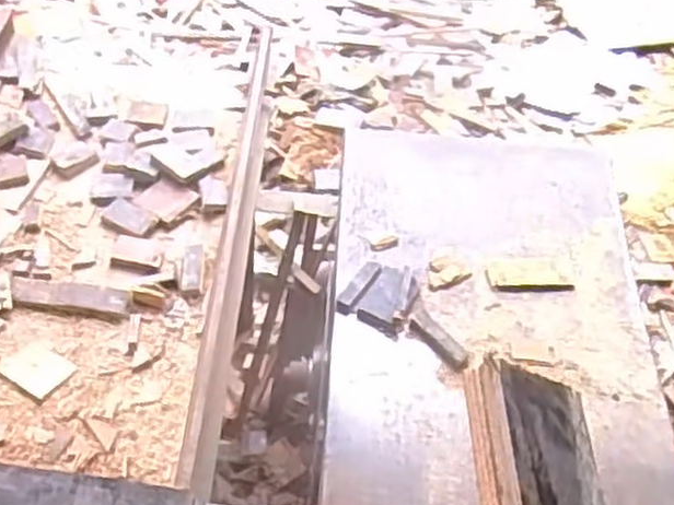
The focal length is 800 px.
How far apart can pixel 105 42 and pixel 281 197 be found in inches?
61.20

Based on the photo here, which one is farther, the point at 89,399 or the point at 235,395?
the point at 235,395

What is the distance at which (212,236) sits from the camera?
1147mm

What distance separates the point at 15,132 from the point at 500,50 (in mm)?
1700

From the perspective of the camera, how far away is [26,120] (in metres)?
1.245

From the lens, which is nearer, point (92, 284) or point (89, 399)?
point (89, 399)

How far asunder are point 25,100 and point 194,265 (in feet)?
1.490

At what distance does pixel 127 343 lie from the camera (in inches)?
39.19

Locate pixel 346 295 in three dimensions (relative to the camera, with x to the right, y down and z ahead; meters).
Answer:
(0.010, 0.053, 0.975)

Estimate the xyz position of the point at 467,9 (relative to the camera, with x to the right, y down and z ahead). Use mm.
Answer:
(423, -796, 2720)

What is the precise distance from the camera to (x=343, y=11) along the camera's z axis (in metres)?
2.665

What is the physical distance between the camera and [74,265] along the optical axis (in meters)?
1.085

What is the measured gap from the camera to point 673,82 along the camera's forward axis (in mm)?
2488

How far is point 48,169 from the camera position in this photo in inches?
46.94

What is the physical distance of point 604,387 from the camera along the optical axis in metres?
0.936

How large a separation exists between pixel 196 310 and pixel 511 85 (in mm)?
1617

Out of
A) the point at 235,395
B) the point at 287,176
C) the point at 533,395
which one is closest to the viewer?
the point at 533,395

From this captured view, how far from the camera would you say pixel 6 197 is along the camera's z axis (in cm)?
114.8

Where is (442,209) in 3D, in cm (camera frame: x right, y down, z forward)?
(14.0, -5.7, 109.7)

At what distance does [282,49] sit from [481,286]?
4.488 ft

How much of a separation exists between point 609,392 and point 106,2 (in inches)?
90.33

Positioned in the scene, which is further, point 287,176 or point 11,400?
point 287,176

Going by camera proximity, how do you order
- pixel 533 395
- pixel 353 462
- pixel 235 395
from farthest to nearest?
pixel 235 395 → pixel 353 462 → pixel 533 395
